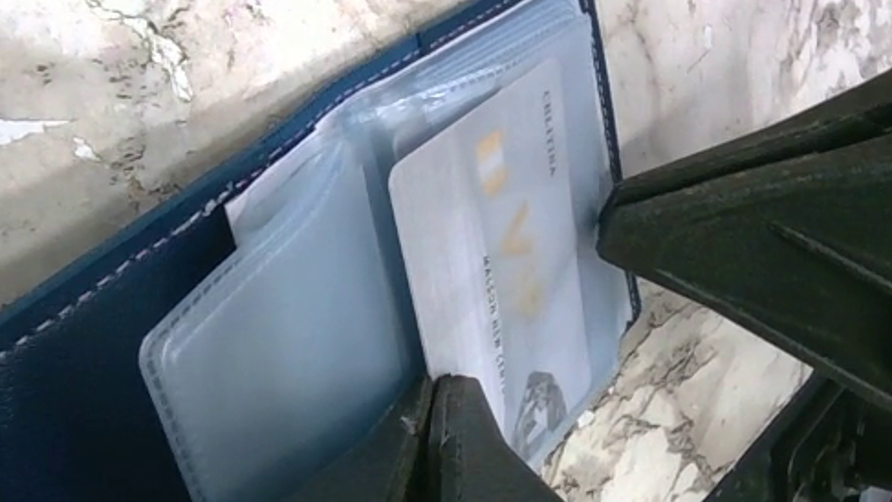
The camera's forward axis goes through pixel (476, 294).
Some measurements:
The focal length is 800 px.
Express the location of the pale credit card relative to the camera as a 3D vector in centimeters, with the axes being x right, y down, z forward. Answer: [0.1, -2.2, 15.8]
